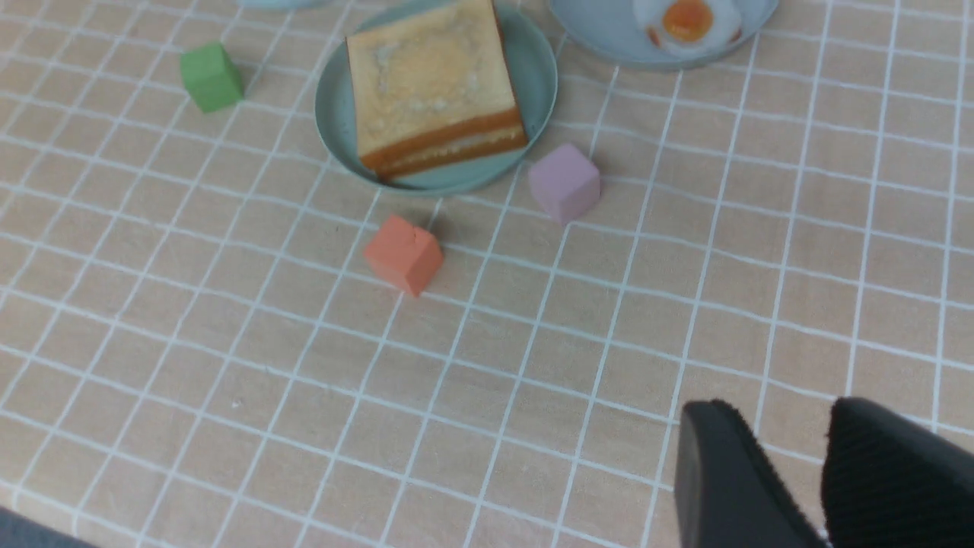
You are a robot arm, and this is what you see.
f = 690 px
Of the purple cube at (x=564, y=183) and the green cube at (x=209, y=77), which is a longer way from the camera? The green cube.
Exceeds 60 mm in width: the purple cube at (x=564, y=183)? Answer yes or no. No.
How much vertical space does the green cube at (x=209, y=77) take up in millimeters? 35 mm.
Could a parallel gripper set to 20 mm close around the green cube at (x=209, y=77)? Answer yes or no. No.
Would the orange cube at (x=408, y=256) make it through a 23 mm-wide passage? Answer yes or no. No.
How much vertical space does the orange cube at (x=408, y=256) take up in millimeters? 34 mm.
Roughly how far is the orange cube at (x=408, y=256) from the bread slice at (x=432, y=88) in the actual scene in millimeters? 129 mm.
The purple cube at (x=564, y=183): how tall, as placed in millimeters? 34 mm.
